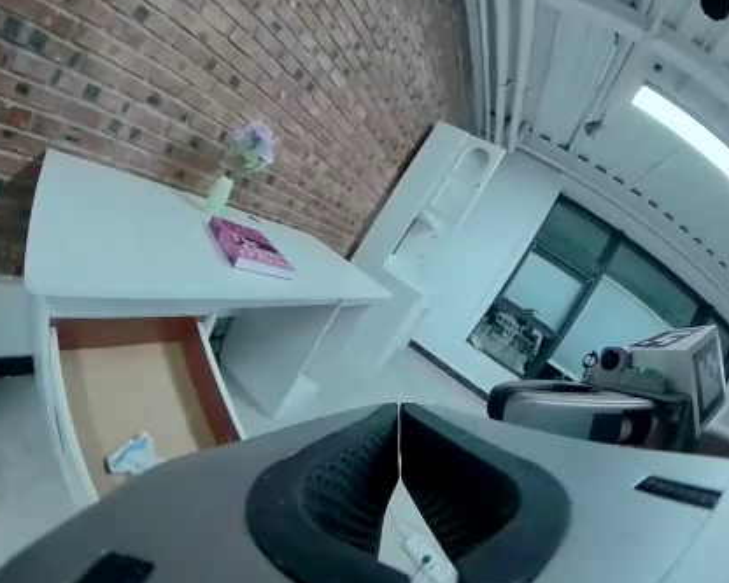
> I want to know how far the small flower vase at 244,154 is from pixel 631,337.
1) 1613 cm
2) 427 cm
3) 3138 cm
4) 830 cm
2
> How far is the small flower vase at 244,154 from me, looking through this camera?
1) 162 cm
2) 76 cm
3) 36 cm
2
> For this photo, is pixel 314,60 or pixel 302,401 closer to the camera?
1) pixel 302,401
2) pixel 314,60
2
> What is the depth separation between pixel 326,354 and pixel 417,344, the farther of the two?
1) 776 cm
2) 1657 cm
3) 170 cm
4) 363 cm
3
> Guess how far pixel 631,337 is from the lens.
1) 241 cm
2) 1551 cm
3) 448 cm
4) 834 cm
1
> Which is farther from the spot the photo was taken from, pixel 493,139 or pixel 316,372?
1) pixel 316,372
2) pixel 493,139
2
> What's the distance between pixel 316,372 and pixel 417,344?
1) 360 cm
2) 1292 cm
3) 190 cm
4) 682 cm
3
